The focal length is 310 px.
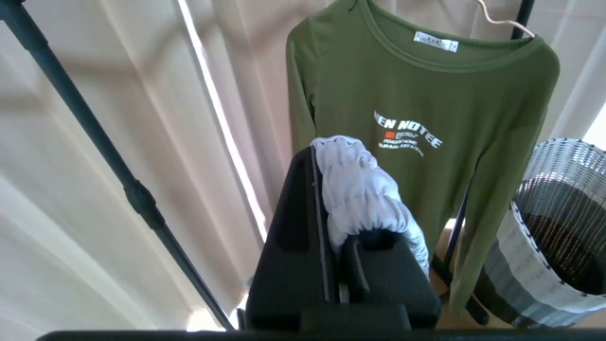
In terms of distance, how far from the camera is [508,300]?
87.3 cm

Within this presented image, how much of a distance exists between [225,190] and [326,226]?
696 millimetres

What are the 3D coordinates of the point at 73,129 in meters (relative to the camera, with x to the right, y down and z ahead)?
(-0.435, -0.074, 0.599)

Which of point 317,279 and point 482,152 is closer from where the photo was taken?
point 317,279

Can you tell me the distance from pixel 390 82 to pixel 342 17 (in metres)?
0.131

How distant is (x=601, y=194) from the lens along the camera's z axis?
35.43 inches

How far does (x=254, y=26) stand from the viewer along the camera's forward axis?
1.981 feet

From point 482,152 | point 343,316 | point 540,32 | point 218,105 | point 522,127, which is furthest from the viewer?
point 540,32

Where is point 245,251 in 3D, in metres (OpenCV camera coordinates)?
(-0.162, 0.255, 0.949)

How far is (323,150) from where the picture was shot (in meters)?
0.118

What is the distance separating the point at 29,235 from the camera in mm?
689

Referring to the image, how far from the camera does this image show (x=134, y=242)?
0.800 meters

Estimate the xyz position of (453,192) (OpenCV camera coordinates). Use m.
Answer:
(0.297, 0.048, 0.596)

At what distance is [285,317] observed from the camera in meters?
0.070

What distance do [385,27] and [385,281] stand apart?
481mm

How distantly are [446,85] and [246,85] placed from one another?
381 mm

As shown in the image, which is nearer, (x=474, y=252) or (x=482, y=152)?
(x=482, y=152)

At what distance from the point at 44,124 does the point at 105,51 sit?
0.183 metres

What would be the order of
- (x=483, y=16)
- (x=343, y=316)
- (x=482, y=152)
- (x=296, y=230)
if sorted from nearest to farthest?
1. (x=343, y=316)
2. (x=296, y=230)
3. (x=482, y=152)
4. (x=483, y=16)

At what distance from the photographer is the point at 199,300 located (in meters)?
1.057

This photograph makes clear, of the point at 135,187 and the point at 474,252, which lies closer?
the point at 135,187

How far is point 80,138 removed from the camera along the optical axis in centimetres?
61.4

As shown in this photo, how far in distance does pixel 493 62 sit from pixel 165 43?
1.619ft
